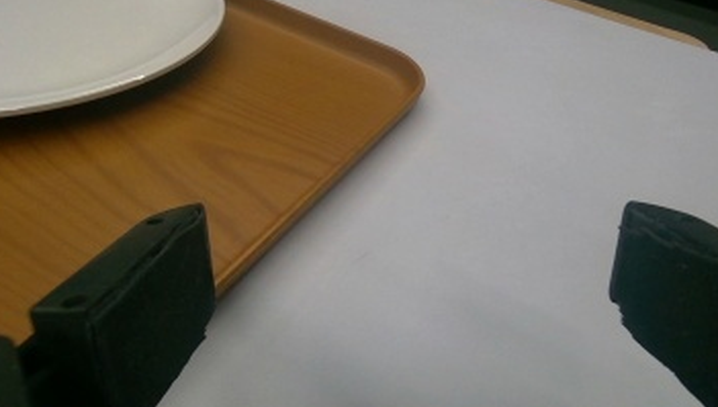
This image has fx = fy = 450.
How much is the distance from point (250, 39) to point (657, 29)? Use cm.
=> about 39.1 centimetres
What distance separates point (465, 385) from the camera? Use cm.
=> about 14.0 centimetres
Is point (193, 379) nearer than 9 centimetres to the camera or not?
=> no
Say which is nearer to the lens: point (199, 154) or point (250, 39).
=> point (199, 154)
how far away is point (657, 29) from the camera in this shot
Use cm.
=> about 41.5 centimetres
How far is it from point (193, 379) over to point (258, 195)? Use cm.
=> about 7.4 centimetres
